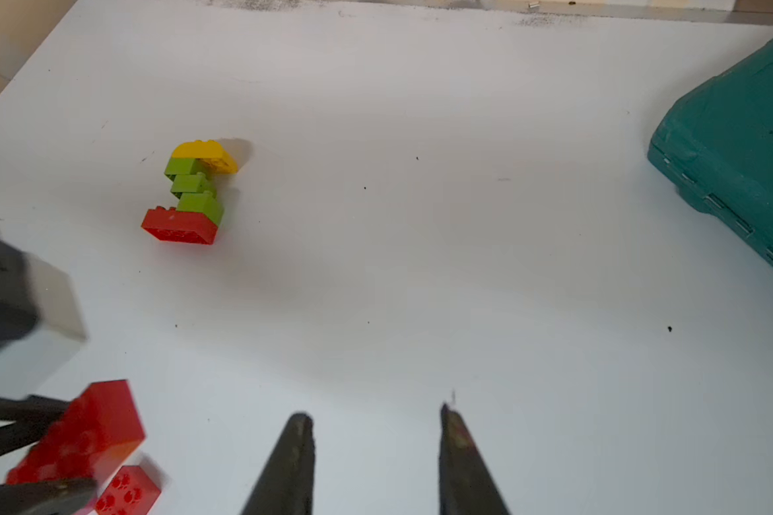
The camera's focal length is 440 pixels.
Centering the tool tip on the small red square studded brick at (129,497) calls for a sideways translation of 18.7 centimeters left.
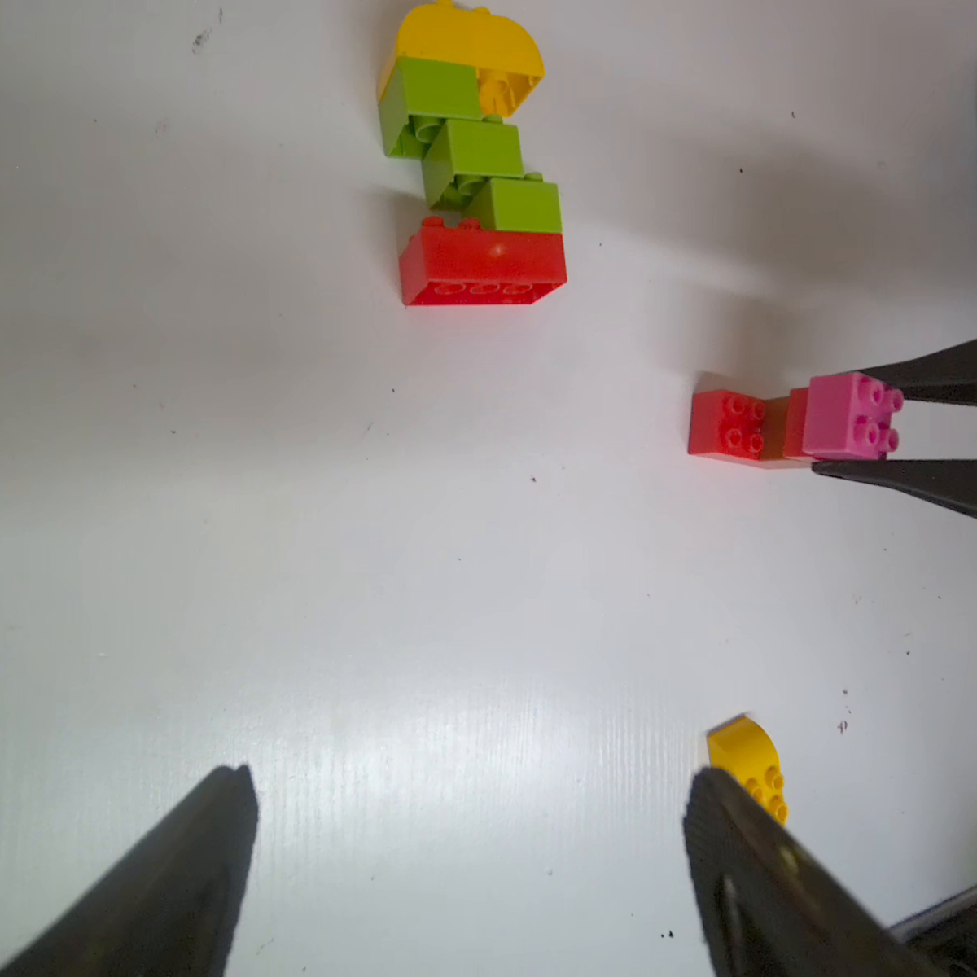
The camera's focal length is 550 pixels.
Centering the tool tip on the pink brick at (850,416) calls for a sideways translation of 17.3 centimeters right.
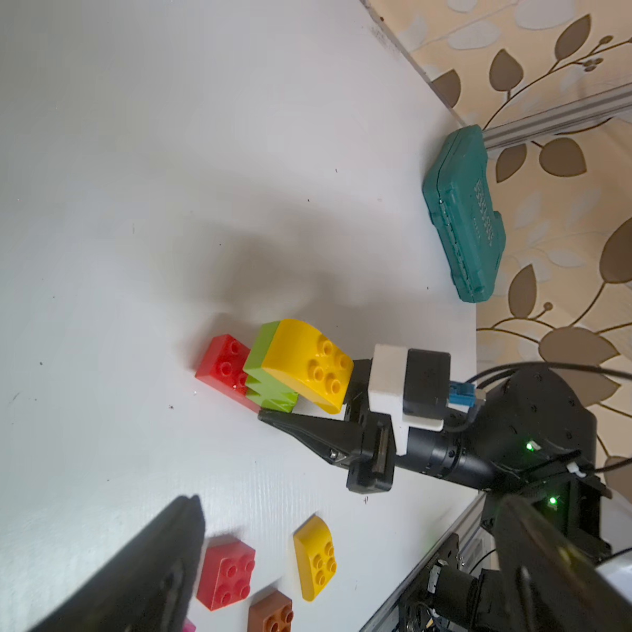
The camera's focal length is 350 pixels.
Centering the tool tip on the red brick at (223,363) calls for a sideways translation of 9.1 centimeters left.
